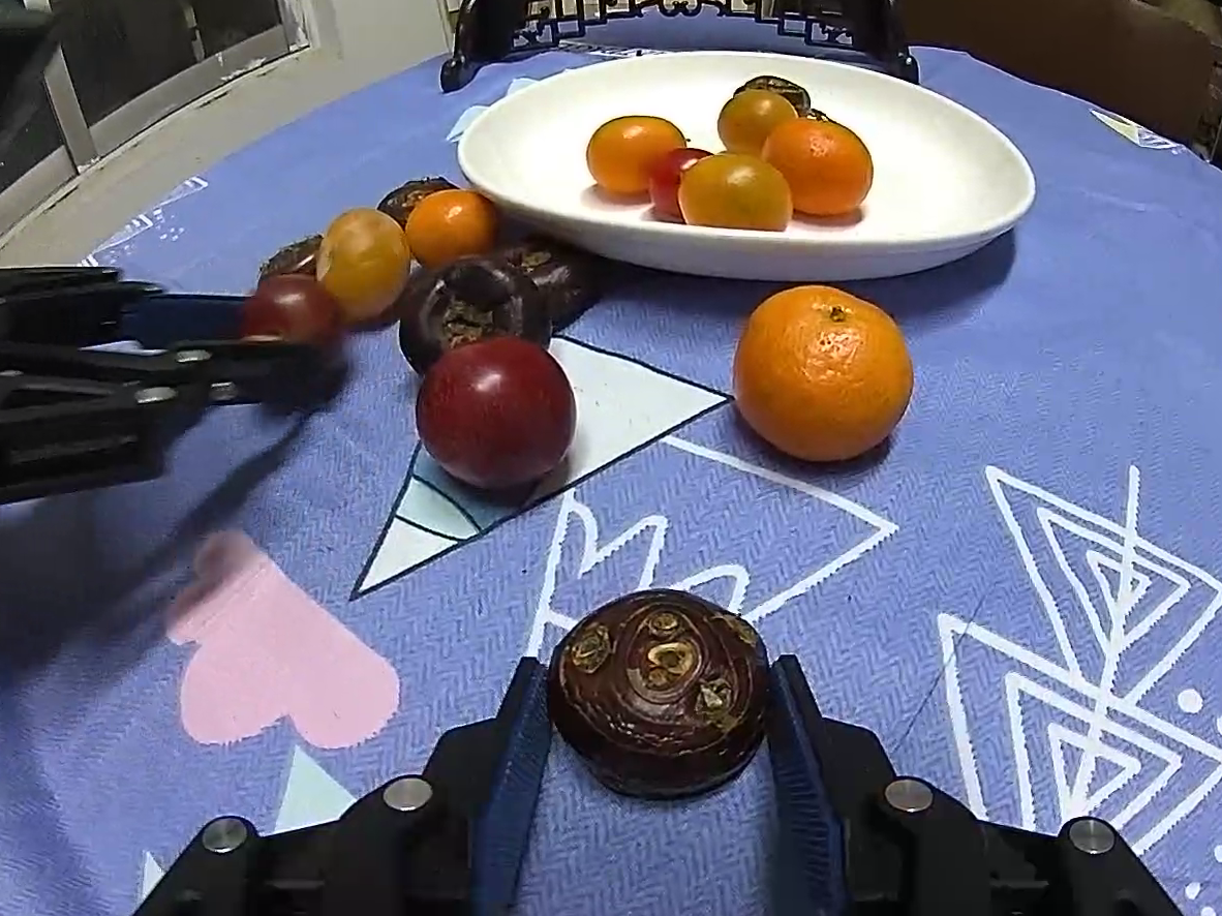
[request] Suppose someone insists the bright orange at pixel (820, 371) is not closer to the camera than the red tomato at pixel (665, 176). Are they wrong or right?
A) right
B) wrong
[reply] B)
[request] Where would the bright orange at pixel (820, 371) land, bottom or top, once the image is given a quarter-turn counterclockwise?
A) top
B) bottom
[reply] A)
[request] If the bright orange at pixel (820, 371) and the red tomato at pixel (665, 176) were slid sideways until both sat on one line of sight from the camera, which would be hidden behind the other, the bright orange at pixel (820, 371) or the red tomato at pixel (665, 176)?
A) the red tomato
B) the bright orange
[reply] A)
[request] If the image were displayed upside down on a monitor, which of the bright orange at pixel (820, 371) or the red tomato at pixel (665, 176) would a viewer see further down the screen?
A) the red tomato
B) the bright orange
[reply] A)
